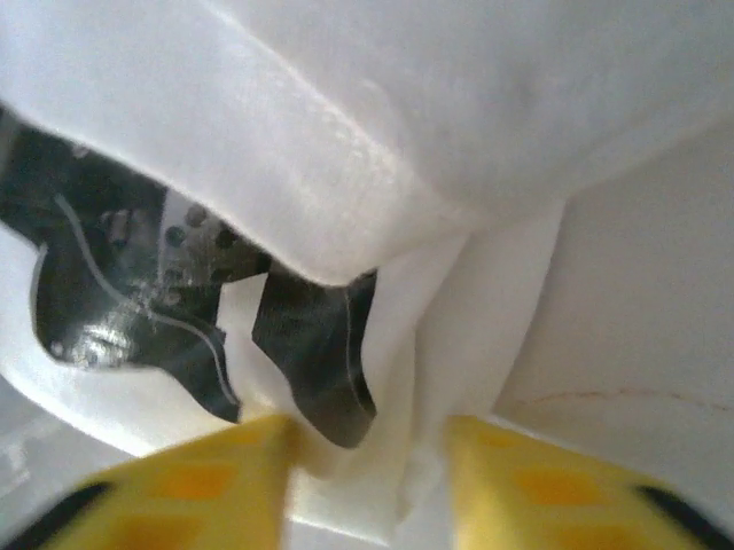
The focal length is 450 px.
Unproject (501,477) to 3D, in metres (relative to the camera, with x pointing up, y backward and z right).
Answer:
(-0.030, -0.067, 0.020)

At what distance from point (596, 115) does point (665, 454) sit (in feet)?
0.205

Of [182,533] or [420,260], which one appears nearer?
[182,533]

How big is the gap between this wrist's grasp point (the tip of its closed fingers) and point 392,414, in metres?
0.006

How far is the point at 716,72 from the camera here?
61 millimetres

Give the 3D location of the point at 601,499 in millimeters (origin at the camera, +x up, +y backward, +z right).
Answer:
(-31, -62, 33)

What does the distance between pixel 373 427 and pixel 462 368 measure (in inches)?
0.90

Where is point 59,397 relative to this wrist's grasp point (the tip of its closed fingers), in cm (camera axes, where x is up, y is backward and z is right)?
(0.7, -0.5, -6.9)

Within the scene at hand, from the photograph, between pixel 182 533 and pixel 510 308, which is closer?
pixel 182 533

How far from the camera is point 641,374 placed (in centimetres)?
8.0

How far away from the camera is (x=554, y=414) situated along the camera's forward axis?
0.090m

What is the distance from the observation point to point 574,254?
0.258 feet

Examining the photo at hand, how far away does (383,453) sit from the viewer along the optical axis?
9.9 centimetres

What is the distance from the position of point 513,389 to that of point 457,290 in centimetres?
2.4

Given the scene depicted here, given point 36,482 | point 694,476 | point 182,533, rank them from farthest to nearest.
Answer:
point 36,482, point 694,476, point 182,533

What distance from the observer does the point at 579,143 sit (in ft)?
0.231

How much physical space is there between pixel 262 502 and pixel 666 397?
71 millimetres

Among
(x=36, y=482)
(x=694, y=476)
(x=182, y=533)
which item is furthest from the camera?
(x=36, y=482)

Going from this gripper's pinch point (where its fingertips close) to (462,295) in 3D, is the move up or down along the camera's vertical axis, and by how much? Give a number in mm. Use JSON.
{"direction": "up", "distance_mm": 30}

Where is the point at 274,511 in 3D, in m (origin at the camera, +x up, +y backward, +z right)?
(-0.041, -0.078, -0.016)

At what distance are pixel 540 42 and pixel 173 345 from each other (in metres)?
0.085

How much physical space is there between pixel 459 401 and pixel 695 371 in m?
0.043

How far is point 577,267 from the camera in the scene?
0.079 m

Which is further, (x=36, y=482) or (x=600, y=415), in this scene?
(x=36, y=482)

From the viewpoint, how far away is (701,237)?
69 millimetres

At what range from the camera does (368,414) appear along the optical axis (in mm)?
94

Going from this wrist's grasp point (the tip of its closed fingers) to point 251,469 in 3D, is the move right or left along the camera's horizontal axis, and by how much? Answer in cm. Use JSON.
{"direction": "left", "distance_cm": 1.9}
